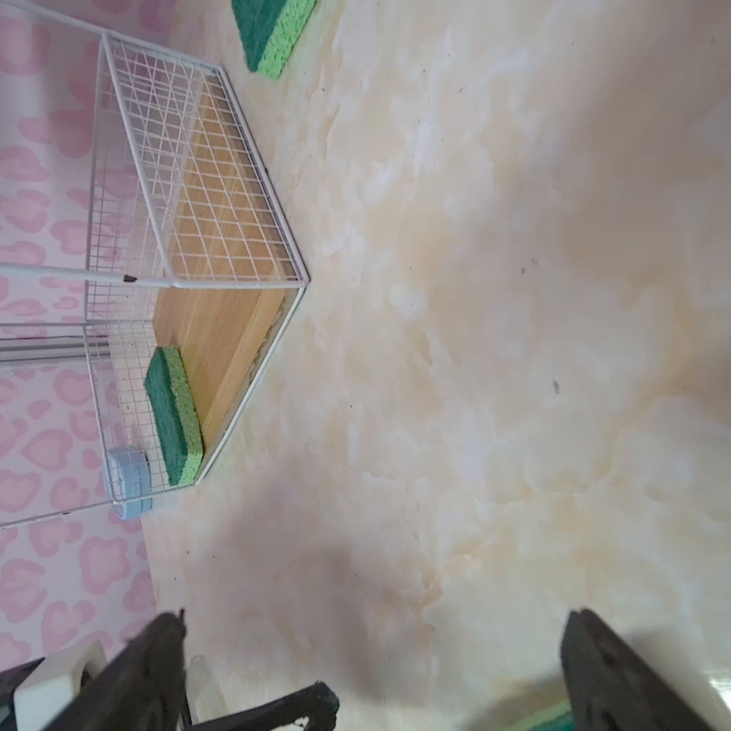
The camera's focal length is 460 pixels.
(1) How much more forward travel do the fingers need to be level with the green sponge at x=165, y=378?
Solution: 34 cm along the approach axis.
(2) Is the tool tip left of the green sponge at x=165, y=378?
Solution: No
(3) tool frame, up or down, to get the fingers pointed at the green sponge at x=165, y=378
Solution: It's down.
